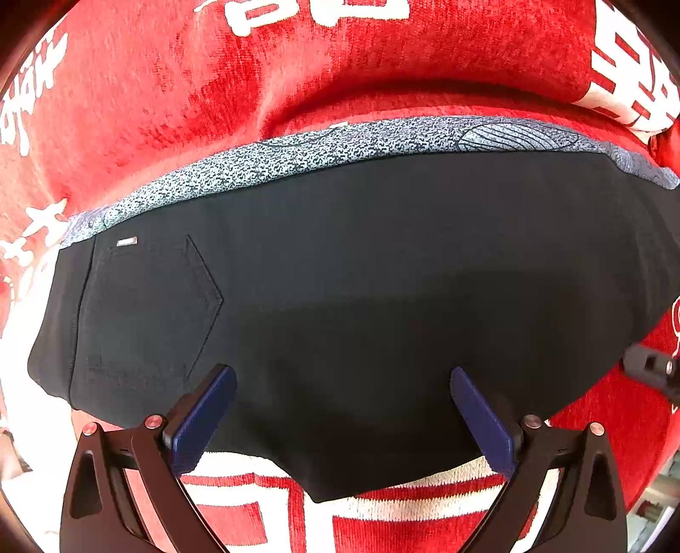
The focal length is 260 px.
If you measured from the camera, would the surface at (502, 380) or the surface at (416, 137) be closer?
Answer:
the surface at (502, 380)
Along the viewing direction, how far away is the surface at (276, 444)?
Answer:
0.113 m
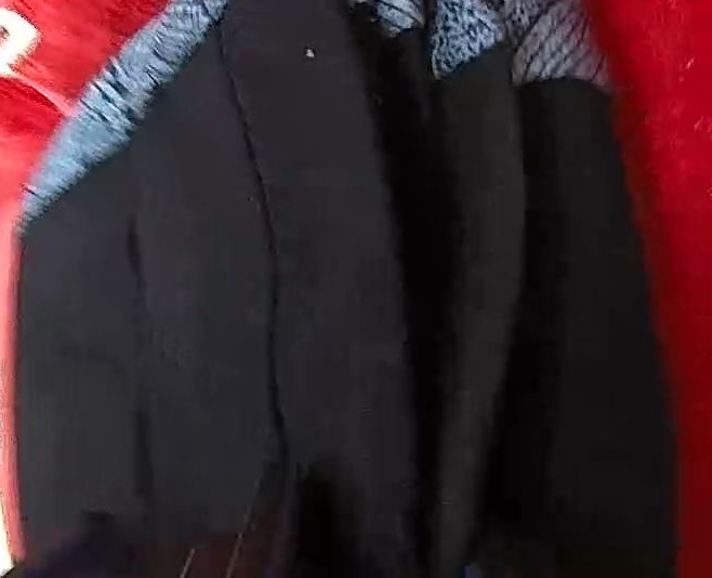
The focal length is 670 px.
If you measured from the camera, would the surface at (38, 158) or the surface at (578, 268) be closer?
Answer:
the surface at (578, 268)
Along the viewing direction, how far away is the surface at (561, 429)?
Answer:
0.124 m
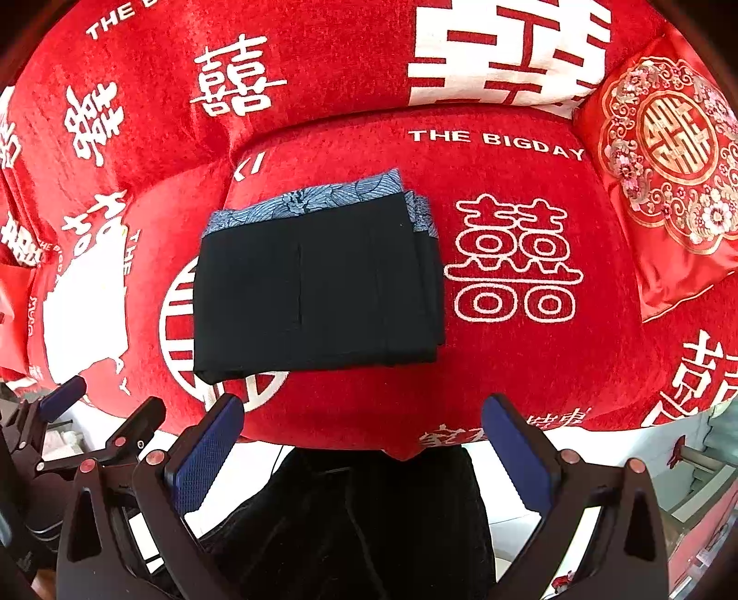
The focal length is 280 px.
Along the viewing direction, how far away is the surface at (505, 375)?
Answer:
0.315 m
